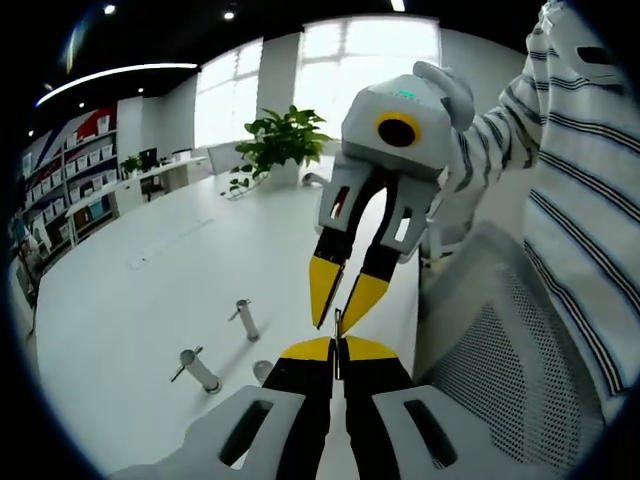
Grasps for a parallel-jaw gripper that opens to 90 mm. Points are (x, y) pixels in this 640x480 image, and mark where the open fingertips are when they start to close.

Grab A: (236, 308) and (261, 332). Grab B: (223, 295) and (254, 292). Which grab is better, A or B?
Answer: A

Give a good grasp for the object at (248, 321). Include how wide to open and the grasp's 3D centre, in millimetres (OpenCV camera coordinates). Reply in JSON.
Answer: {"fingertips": [[229, 322], [264, 319]], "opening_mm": 46, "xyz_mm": [-108, 93, 232]}

